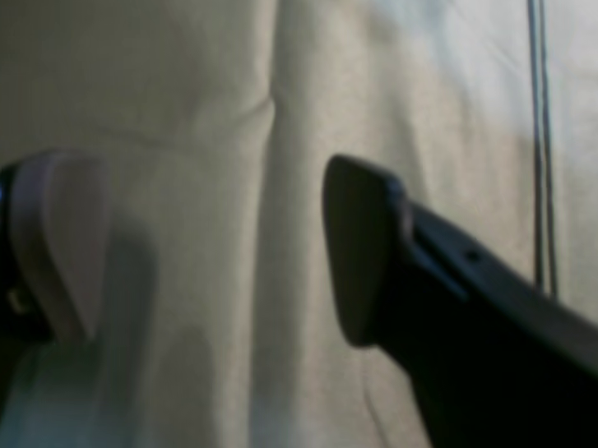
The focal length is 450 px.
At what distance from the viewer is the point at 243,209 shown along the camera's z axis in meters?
0.173

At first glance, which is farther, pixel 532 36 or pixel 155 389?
pixel 532 36

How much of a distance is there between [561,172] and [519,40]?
7.1 cm

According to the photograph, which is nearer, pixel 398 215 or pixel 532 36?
pixel 398 215

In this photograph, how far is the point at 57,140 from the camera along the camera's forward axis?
15.4 centimetres

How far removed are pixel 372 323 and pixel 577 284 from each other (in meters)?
0.162

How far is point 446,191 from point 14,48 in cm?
18.6

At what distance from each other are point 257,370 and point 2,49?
155mm

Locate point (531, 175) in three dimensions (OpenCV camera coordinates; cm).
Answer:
(10.2, -2.2, 22.5)

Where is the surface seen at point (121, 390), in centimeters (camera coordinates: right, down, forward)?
(-5.9, 5.6, 14.3)

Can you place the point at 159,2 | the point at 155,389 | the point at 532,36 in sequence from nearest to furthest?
the point at 155,389
the point at 159,2
the point at 532,36

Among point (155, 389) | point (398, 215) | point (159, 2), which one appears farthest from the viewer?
point (159, 2)

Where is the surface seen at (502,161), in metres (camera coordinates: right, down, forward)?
(0.088, -0.028, 0.222)

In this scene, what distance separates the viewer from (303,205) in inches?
7.19

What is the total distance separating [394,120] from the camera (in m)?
0.208

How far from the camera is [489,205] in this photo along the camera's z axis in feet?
0.695

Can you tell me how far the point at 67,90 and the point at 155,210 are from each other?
0.058 m

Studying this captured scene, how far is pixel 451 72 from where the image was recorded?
228mm

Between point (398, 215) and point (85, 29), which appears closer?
point (398, 215)

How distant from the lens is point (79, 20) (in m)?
0.170

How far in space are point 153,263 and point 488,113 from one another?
16.8 cm

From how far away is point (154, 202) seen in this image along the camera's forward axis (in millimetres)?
161

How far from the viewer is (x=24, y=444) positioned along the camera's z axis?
0.128 m
